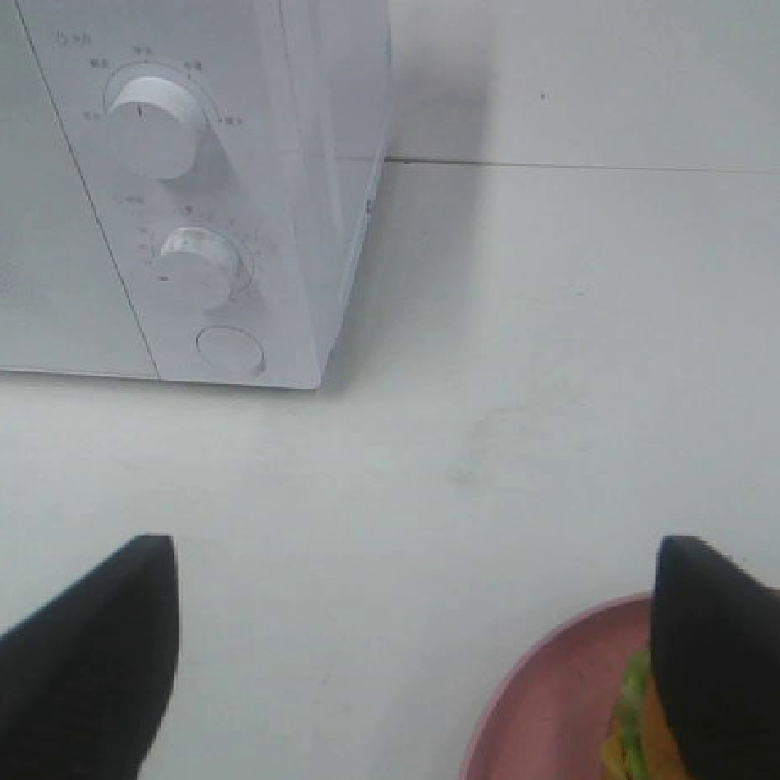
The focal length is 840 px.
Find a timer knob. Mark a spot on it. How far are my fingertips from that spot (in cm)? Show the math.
Where the fingertips would meet: at (420, 593), depth ≈ 12.0 cm
Timer knob: at (202, 269), depth ≈ 38.7 cm
Ahead = object depth - fingertip depth = 38.7 - 12.0 = 26.7 cm
Right of the fingertips ≈ -9.9 cm
Down from the fingertips ≈ -7.9 cm
Distance = √(ahead² + right² + down²) = √(26.7² + (-9.9)² + (-7.9)²) = 29.6 cm
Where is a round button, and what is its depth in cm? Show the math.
Location: (156, 122)
Edges: (134, 169), (177, 83)
Size in the image = √((177 - 134)² + (169 - 83)²) = 96 px
Physical size ≈ 4.0 cm
Distance = focal length × physical size / size in the image = 840 × 4.0 / 96 = 35.0 cm
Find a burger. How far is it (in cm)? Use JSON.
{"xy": [765, 701], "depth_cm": 9.0}
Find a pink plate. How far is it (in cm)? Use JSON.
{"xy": [532, 757], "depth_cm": 34.0}
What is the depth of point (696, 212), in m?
0.585
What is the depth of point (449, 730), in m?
0.355
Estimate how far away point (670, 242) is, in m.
0.564
